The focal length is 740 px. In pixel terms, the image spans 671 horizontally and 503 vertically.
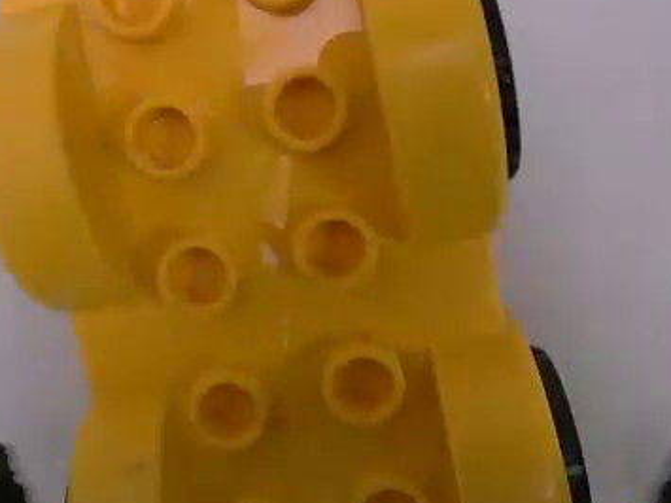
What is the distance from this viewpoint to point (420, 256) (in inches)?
3.40

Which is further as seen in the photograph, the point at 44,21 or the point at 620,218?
the point at 620,218

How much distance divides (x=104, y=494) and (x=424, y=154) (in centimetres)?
5.1

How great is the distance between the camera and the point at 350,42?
0.262 ft

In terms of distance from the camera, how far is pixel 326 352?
0.09 metres

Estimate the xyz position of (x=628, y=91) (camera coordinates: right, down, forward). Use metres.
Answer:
(0.041, -0.023, 0.103)

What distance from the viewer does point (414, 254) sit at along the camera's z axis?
3.40 inches

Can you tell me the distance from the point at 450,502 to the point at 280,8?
0.195ft

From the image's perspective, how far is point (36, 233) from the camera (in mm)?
78

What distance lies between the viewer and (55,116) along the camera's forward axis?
0.07m

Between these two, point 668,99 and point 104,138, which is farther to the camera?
point 668,99

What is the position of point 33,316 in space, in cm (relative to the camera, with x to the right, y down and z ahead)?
(-4.5, 1.0, 11.1)

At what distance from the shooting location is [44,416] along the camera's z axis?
0.11 metres

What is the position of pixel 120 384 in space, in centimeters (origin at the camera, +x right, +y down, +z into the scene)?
(-2.6, 1.6, 9.0)

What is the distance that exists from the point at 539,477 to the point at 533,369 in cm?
1.2

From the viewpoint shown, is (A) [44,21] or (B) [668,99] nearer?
(A) [44,21]

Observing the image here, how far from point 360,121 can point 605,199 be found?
0.04 metres

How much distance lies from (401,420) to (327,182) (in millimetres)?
29

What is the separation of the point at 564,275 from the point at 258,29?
57mm

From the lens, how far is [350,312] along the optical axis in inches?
3.42

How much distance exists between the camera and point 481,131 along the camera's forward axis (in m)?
0.07
